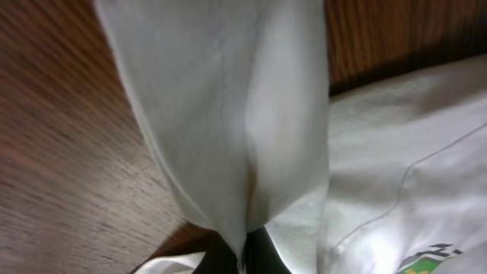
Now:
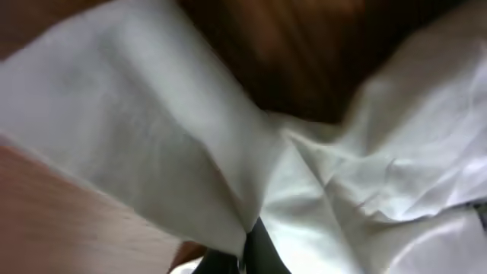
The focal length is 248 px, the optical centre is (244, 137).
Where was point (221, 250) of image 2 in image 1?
on the gripper
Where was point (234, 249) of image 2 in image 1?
on the gripper
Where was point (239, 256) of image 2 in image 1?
on the gripper
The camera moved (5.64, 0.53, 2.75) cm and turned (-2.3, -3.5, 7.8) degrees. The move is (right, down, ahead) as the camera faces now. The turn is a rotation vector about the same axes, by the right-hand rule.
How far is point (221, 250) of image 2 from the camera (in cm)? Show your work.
Match in image 1: it moves with the camera, so can't triangulate
Estimated depth ≈ 6.5 cm
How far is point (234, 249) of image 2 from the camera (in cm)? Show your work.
Match in image 1: it moves with the camera, so can't triangulate
Estimated depth ≈ 6.6 cm
